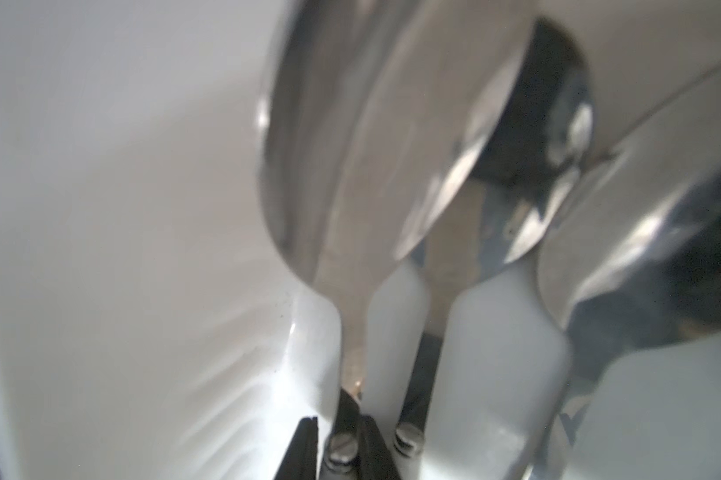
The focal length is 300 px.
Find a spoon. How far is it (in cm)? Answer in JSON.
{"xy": [649, 268], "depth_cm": 5.7}
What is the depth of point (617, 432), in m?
0.070
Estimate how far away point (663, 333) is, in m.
0.060
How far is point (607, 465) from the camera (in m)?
0.073
